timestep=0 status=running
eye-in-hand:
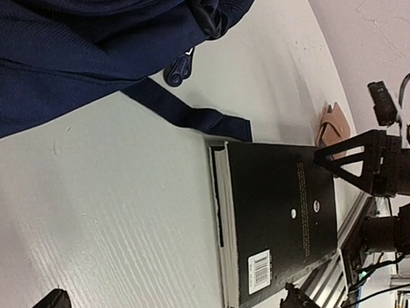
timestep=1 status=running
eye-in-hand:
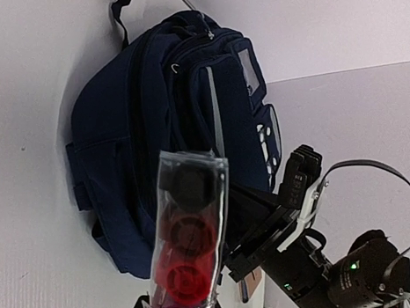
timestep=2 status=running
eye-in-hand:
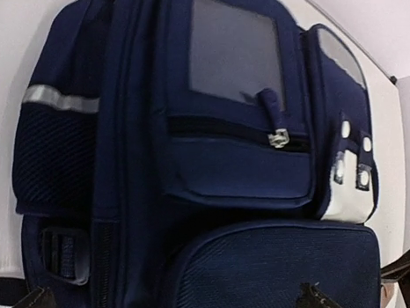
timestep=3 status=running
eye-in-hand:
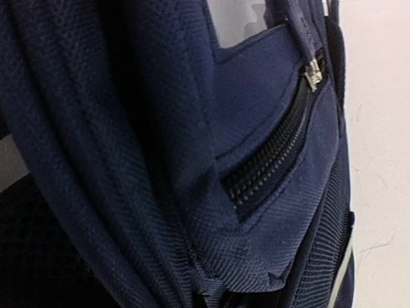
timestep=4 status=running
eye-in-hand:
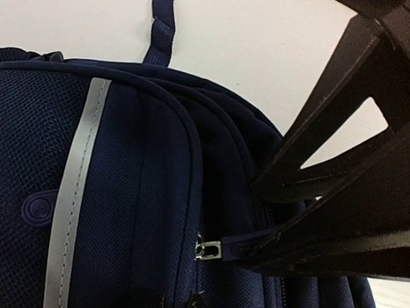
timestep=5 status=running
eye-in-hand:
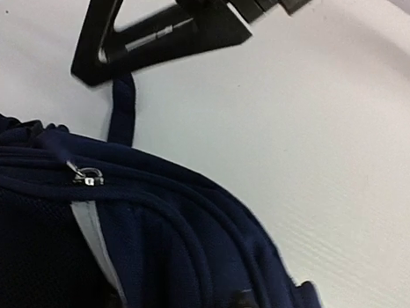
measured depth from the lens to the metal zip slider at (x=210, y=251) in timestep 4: 0.108 m
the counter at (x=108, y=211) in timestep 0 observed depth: 0.190 m
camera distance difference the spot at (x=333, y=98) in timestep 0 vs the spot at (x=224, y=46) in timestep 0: 0.197 m
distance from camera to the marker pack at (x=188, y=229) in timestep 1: 0.069 m
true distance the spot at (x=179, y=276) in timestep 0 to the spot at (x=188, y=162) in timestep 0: 0.092 m
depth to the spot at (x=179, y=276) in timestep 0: 0.219 m
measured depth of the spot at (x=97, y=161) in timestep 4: 0.110 m
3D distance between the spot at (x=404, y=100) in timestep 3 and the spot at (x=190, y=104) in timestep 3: 0.737 m
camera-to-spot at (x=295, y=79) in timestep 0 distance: 0.410 m
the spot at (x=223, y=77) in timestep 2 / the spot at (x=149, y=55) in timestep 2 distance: 0.047 m
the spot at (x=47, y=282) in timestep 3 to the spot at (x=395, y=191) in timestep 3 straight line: 0.755 m
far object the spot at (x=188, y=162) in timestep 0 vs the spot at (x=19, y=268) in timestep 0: the spot at (x=188, y=162) in timestep 0
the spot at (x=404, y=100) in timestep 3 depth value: 0.612 m
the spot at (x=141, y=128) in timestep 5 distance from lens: 0.274 m
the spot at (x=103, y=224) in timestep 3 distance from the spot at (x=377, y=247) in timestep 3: 0.768 m
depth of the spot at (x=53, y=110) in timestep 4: 0.117 m
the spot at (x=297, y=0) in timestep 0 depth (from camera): 0.502 m
